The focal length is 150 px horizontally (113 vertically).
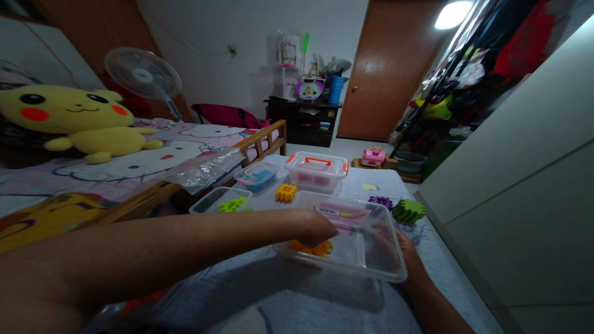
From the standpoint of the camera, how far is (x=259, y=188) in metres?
0.489

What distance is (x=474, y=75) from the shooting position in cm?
97.7

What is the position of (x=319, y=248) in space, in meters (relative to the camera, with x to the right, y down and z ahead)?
(0.045, 0.217, 0.295)

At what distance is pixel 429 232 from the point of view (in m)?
0.365

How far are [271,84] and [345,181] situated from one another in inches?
82.03

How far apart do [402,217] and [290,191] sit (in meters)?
0.316

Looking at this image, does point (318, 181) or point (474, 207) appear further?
point (474, 207)

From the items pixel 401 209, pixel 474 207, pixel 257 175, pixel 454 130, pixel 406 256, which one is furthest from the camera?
pixel 454 130

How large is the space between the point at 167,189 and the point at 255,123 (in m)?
1.099

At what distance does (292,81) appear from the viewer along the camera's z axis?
177.6 cm

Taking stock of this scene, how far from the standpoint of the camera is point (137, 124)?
1227 millimetres

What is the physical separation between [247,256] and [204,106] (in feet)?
4.957

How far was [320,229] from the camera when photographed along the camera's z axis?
220 millimetres

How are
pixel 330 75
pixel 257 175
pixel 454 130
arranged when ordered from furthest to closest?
1. pixel 330 75
2. pixel 454 130
3. pixel 257 175

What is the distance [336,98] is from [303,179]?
1740 mm

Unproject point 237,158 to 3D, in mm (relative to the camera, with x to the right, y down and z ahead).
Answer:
(-237, -47, 618)

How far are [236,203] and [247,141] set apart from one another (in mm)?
434

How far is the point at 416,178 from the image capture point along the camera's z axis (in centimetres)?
134.0

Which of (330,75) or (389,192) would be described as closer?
(389,192)

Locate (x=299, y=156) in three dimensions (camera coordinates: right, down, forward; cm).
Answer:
(1.1, -4.9, 52.6)

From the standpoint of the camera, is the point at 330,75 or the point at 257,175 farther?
the point at 330,75

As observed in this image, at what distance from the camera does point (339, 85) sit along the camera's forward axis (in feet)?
5.104

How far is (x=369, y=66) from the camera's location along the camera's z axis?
1.724m
